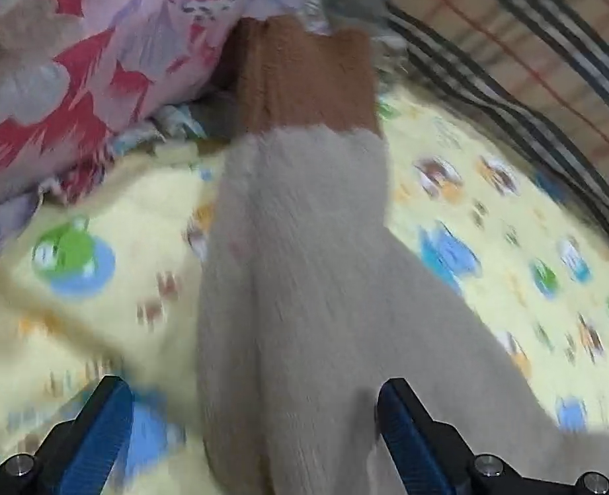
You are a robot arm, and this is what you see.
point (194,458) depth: 10.3 cm
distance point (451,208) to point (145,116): 14.8 cm
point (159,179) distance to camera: 13.3 cm
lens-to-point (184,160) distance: 14.1 cm
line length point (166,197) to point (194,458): 8.4 cm
